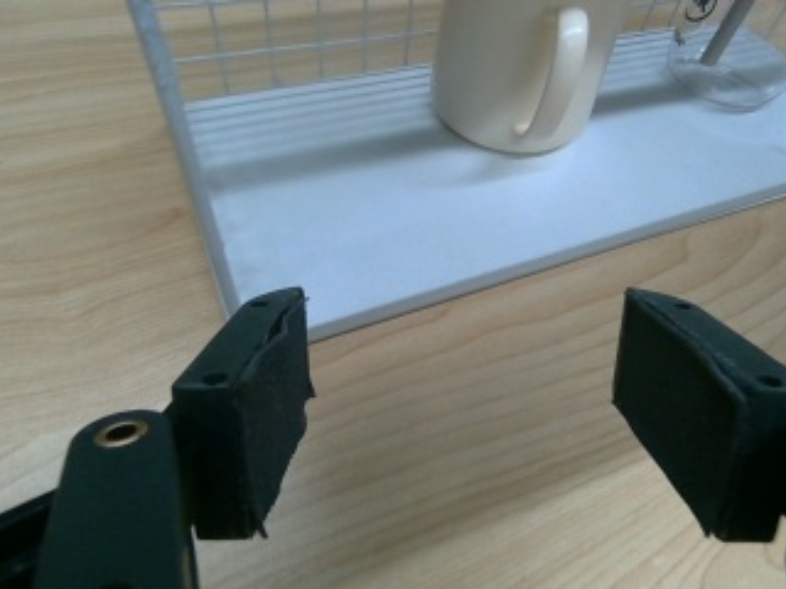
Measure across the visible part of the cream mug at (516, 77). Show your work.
Actual span ≈ 7.8 cm
Edges: (433, 77), (600, 77)
Apparent span = 600 − 433 = 167 px
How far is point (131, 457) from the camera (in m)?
0.062
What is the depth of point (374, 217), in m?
0.235
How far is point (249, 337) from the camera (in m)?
0.082
